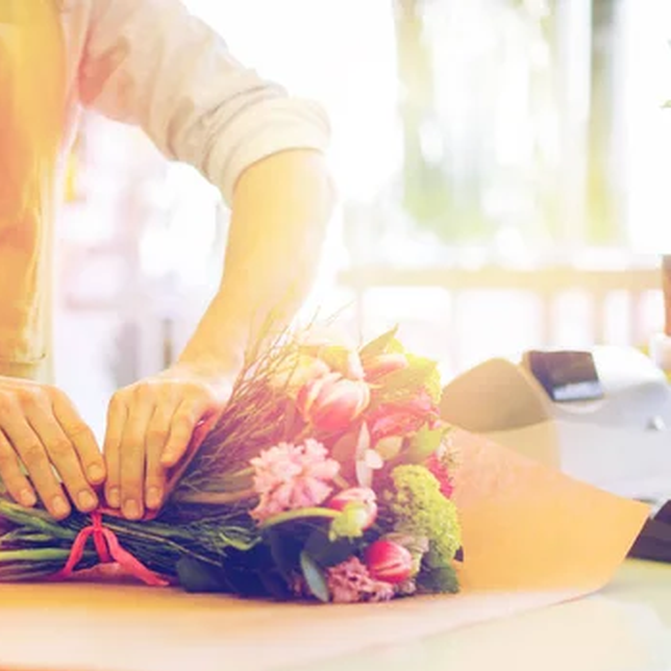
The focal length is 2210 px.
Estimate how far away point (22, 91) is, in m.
2.482
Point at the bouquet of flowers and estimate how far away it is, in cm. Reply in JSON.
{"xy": [277, 489], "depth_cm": 175.4}
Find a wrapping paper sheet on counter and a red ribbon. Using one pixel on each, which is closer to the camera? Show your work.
Wrapping paper sheet on counter: pixel (197, 633), depth ≈ 163.6 cm
Red ribbon: pixel (108, 552), depth ≈ 191.4 cm
Depths: 163.6 < 191.4
Answer: wrapping paper sheet on counter
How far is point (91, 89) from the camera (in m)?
2.589
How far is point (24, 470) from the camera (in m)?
1.947
